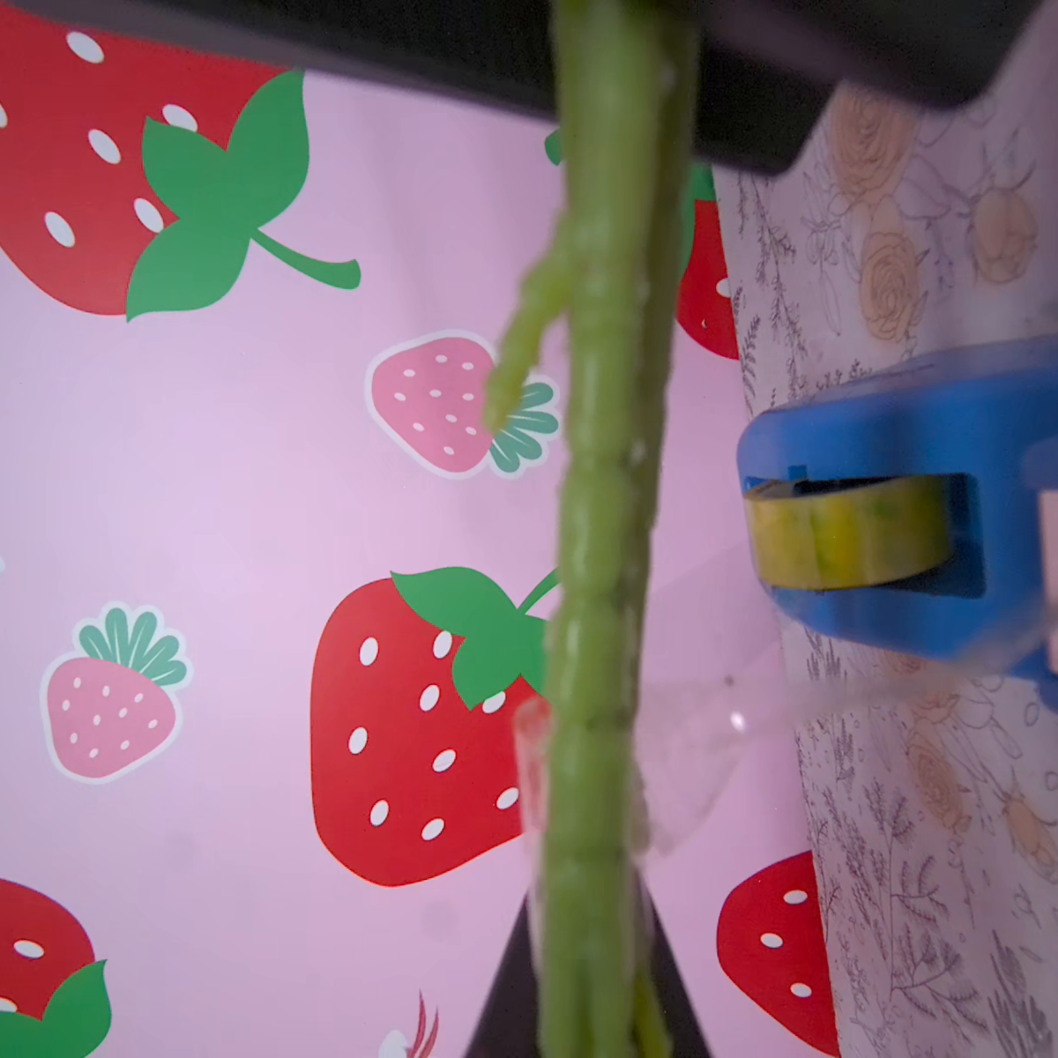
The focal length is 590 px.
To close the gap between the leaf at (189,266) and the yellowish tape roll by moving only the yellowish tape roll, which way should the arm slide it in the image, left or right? Left.
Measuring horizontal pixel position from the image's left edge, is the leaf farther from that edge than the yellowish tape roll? No.
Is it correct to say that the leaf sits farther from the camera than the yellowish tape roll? Yes.
